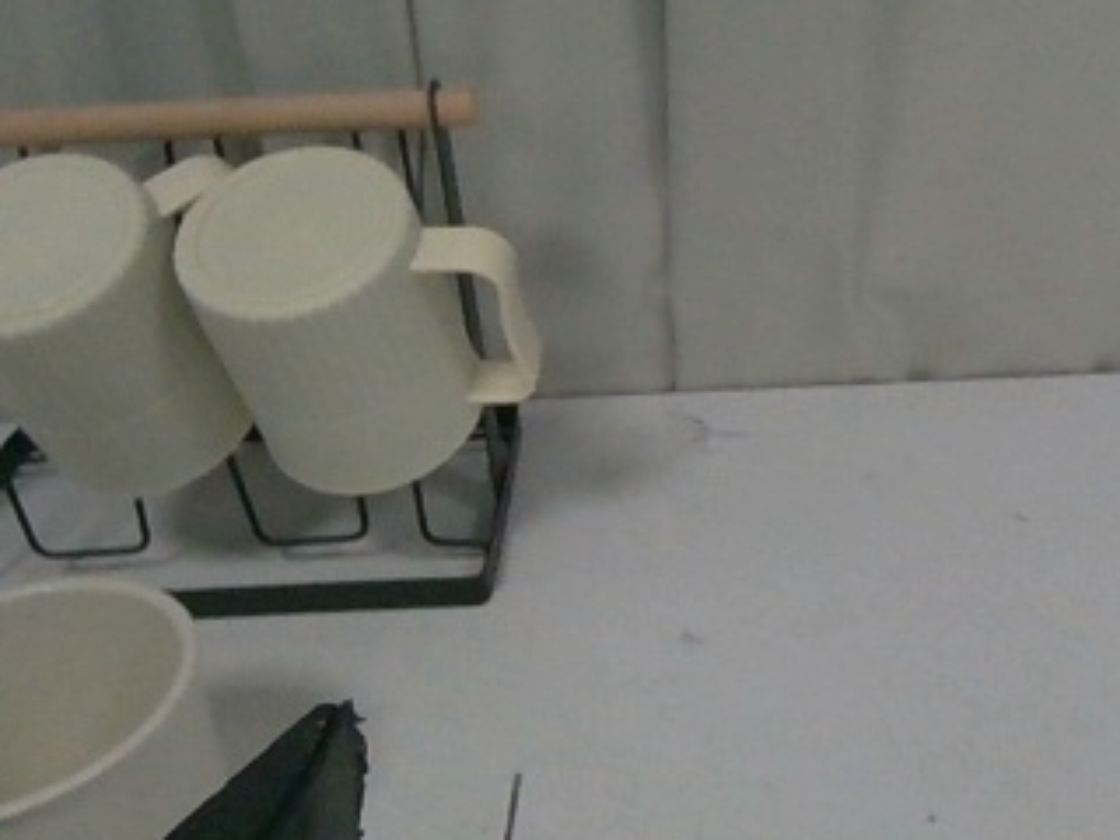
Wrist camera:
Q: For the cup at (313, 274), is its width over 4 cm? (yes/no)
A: yes
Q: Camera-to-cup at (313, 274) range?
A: 42.5 cm
